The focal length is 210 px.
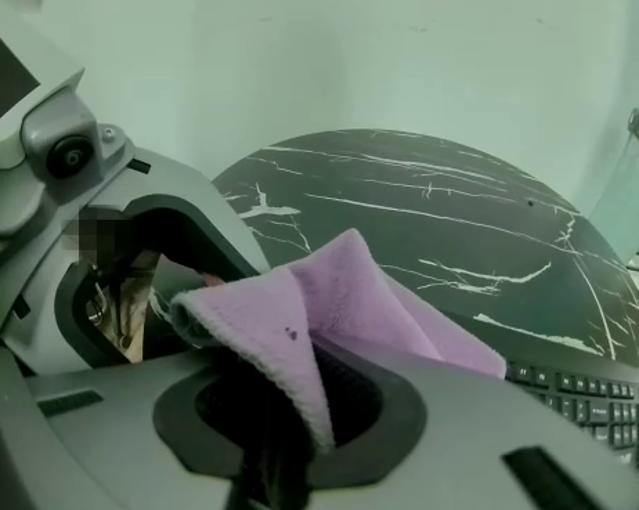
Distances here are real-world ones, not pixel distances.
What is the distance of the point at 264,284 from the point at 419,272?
0.143 meters

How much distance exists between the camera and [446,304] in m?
0.163

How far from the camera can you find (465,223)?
0.241 metres

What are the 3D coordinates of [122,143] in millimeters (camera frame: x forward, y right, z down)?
(64, -92, -51)

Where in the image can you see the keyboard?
(599, 400)

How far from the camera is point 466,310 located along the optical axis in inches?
6.28

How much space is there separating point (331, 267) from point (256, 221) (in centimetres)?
12.7

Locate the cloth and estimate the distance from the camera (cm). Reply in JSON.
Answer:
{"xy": [357, 308], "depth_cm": 11.9}

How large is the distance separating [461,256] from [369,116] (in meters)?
0.467

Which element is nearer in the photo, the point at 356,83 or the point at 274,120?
the point at 356,83

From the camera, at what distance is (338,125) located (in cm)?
50.8

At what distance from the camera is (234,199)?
0.247 m

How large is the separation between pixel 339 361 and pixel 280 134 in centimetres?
60.3

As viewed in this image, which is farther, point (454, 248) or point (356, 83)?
point (356, 83)

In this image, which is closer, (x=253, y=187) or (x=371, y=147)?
(x=253, y=187)

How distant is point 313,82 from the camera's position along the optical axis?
0.434 meters

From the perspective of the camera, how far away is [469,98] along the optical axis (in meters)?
0.411

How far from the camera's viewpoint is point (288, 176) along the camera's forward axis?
0.294m

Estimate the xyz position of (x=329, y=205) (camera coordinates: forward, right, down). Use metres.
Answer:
(0.248, 0.013, -0.060)
